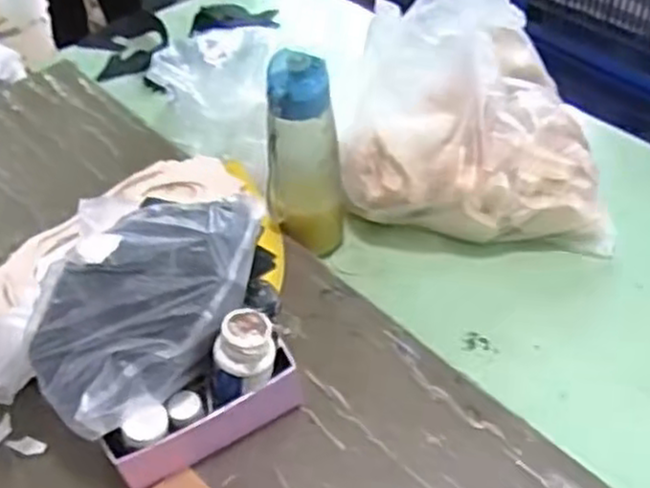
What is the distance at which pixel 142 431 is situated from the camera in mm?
604

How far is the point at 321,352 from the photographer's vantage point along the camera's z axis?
28.24 inches

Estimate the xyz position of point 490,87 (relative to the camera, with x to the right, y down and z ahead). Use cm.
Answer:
(18.9, -17.9, 85.8)

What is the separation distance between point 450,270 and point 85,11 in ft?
5.18

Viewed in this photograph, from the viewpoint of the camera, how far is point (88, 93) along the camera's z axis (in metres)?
1.05

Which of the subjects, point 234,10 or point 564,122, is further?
point 234,10

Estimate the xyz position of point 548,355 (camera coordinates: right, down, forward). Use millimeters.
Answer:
(222, 111, 755)

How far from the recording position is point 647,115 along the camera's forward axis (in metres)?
1.67

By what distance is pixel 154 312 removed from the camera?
0.60 metres

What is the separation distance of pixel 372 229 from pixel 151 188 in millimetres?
262

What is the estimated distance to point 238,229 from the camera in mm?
632

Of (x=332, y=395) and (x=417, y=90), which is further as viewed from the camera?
(x=417, y=90)

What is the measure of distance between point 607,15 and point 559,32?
0.12m

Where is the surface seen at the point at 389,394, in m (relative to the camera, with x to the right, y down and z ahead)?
(0.058, 0.136, 0.681)

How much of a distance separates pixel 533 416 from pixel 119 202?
45.6cm

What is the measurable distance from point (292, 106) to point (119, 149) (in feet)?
1.08

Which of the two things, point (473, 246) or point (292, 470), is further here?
point (473, 246)

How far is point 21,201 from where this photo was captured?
913 millimetres

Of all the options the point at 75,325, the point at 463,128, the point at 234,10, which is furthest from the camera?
the point at 234,10

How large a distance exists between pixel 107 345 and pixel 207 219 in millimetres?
130

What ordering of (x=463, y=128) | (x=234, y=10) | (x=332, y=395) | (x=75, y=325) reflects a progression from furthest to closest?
(x=234, y=10)
(x=463, y=128)
(x=332, y=395)
(x=75, y=325)

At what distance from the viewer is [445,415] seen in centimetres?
65.5

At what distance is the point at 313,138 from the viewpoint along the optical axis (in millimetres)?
757
